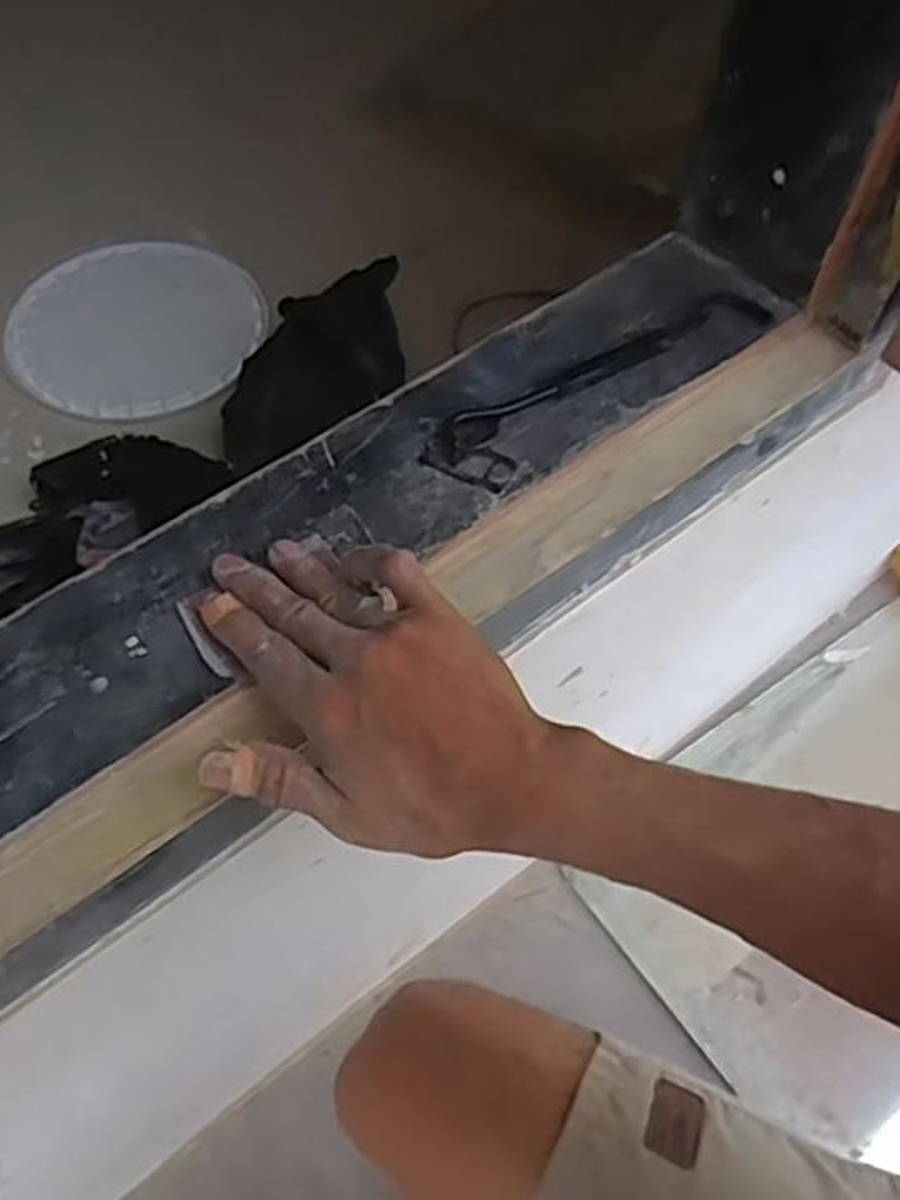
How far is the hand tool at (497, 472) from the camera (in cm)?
48.4
